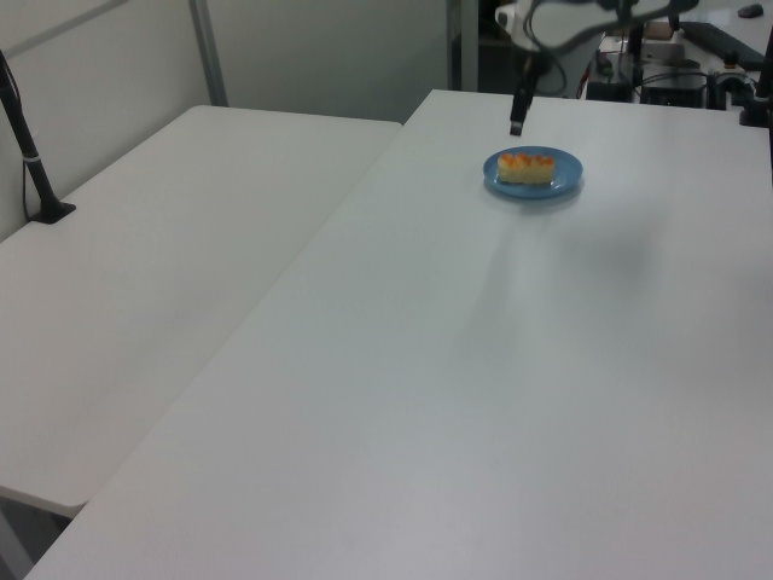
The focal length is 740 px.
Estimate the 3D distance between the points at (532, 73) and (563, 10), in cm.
21.5
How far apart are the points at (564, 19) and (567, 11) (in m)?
0.01
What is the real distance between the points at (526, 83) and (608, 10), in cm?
27.4
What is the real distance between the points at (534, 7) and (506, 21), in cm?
17.3
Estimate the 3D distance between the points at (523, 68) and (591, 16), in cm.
23.4
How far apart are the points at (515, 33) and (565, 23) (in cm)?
18.2
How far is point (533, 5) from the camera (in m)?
1.11
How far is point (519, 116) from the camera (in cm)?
132.0
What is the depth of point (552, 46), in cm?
111.3
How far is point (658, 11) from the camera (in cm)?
100.4
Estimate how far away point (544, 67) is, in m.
1.28
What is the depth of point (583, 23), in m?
1.07
